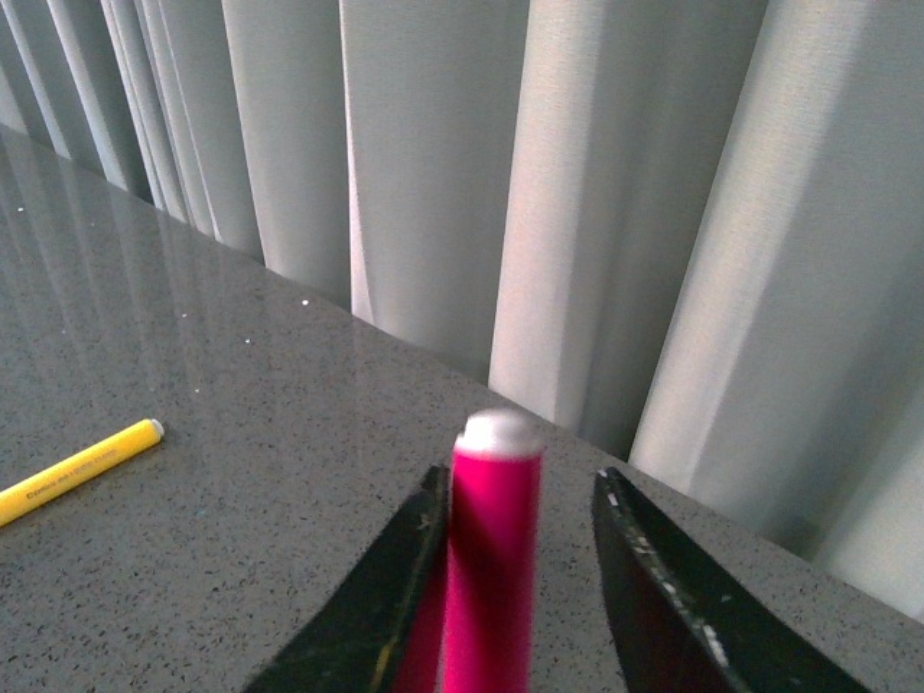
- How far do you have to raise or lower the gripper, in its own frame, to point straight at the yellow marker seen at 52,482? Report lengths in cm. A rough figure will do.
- down: 15 cm
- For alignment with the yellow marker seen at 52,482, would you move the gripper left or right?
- left
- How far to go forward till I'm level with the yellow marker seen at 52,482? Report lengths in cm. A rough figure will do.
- 16 cm
